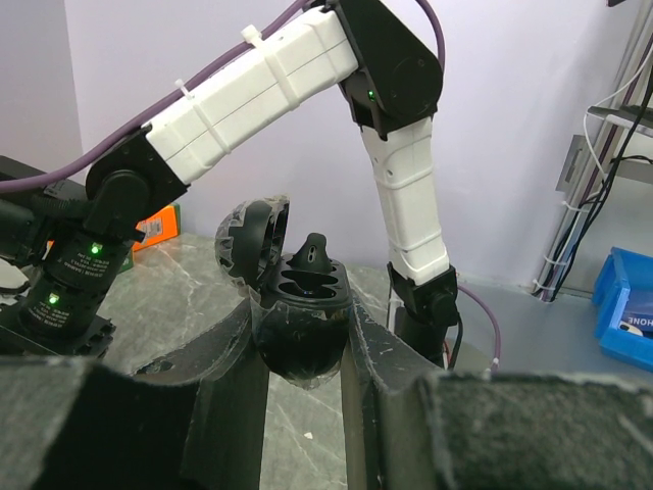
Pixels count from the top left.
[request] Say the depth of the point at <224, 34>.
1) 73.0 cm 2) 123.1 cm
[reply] 1) 73.0 cm
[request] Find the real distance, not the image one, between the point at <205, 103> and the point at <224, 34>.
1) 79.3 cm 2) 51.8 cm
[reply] 2) 51.8 cm
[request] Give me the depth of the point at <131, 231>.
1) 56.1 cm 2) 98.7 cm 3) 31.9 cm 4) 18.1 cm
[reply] 3) 31.9 cm
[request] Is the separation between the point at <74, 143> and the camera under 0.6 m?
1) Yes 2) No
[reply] 2) No
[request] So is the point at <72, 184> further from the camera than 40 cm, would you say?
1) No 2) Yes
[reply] 1) No
